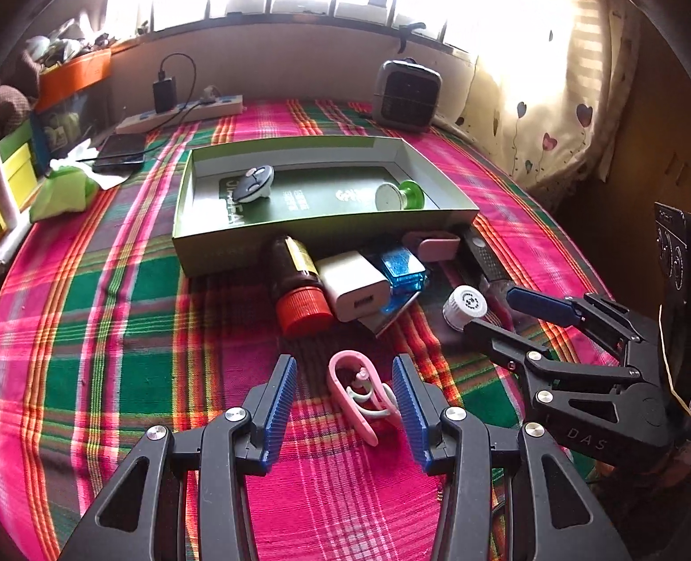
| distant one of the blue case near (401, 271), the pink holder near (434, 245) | The pink holder |
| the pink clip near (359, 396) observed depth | 120 mm |
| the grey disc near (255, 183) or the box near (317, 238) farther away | The grey disc |
